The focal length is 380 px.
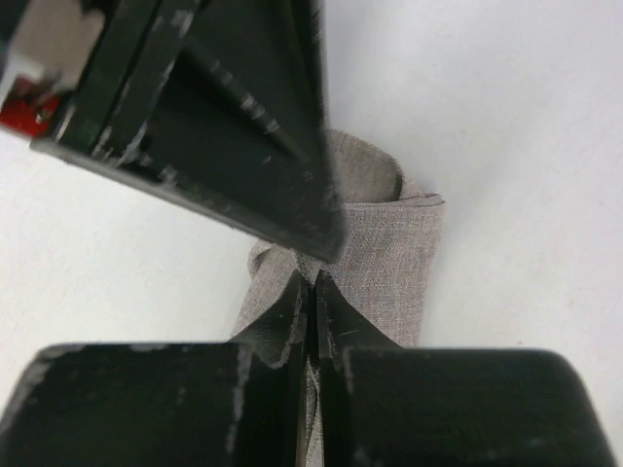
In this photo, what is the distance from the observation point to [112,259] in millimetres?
205

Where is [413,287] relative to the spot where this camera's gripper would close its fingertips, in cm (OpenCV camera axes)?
(4.9, 1.1, 3.4)

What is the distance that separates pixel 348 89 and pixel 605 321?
7.52 inches

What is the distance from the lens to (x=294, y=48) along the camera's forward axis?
0.106m

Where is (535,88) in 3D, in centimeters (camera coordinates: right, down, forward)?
(12.6, -8.0, 21.5)

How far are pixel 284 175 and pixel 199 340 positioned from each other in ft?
0.420

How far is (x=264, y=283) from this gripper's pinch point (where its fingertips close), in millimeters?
48

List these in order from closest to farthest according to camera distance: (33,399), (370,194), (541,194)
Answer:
(33,399)
(370,194)
(541,194)

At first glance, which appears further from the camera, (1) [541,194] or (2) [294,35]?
(1) [541,194]

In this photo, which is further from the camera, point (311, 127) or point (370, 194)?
point (370, 194)

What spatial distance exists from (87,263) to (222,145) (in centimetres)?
15.2

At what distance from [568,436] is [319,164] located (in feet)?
0.336

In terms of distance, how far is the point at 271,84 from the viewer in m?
0.103

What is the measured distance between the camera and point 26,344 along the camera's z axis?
20.1cm

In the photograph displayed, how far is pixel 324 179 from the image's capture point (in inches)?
4.94

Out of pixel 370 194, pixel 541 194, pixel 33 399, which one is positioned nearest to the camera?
pixel 33 399

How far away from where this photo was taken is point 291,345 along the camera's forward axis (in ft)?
0.256

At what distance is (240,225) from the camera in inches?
4.11

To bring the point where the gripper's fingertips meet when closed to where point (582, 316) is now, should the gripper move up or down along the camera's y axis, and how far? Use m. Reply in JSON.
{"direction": "down", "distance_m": 0.031}

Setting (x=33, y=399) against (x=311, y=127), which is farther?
(x=311, y=127)

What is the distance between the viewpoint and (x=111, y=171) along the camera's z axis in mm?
74

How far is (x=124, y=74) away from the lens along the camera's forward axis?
0.065m

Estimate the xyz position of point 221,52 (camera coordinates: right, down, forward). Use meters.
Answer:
(-0.021, -0.041, 0.089)

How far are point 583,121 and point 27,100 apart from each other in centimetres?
25.4

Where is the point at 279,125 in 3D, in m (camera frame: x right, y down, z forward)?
(-0.009, -0.029, 0.106)

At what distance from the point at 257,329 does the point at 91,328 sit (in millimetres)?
159

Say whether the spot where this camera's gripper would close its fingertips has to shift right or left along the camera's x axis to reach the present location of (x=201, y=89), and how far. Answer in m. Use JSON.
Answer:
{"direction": "left", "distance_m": 0.024}
